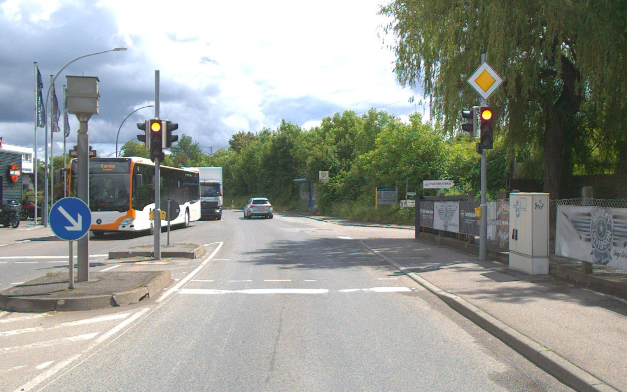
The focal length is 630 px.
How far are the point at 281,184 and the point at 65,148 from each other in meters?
29.9

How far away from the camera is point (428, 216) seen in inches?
814

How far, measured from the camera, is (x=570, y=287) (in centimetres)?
936

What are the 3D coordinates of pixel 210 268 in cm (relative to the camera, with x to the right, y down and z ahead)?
(-221, 149, 1351)

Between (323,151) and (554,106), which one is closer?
(554,106)

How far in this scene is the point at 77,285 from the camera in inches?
367

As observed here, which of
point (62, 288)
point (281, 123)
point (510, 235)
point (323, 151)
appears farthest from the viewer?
point (281, 123)

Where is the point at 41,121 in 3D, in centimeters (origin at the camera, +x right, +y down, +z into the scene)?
(-1437, -376, 3341)

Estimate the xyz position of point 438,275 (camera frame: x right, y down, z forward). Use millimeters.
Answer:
(2285, 1389, 11388)

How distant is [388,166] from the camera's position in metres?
40.8

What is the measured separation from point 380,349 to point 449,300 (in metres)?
3.08

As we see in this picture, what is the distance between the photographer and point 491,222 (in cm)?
1395

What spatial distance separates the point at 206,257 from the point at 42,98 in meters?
22.1

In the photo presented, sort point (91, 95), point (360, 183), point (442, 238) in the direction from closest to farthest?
point (91, 95), point (442, 238), point (360, 183)

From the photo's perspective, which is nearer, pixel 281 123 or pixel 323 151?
pixel 323 151

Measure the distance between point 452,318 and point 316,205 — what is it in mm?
42672

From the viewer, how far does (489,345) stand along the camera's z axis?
6.36m

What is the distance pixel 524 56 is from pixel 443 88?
4.51m

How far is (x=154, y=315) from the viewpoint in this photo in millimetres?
8142

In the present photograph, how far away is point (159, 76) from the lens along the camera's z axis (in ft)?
48.6

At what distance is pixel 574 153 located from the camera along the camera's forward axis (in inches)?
990

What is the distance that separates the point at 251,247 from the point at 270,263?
4912 millimetres

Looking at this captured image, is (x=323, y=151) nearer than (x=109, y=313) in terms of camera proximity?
No
